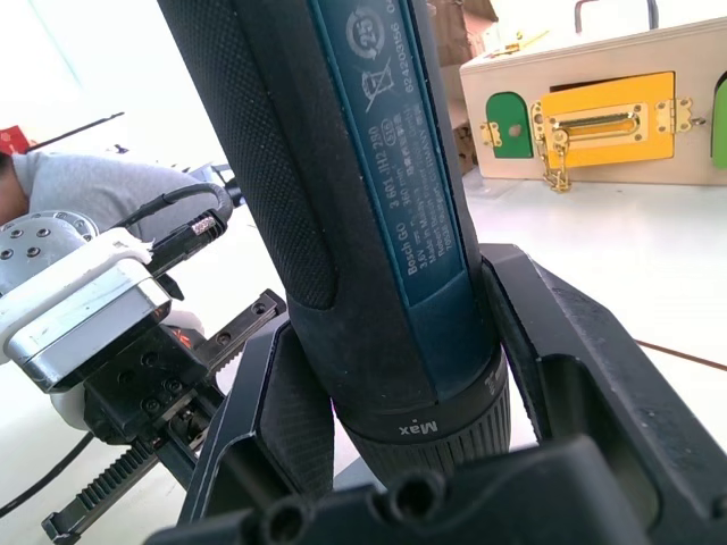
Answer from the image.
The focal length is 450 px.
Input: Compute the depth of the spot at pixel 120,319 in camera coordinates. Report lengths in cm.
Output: 12.8cm
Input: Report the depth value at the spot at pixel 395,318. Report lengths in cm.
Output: 6.6cm
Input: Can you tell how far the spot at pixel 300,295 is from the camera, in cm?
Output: 6.8cm
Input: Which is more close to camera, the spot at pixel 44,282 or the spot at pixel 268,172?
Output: The spot at pixel 268,172
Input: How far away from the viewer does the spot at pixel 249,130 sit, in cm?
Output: 5.6cm
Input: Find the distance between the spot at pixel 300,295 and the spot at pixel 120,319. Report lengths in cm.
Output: 8.7cm
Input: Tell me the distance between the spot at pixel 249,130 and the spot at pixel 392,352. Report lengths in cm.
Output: 3.8cm
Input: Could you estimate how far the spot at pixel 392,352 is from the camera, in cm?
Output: 6.9cm
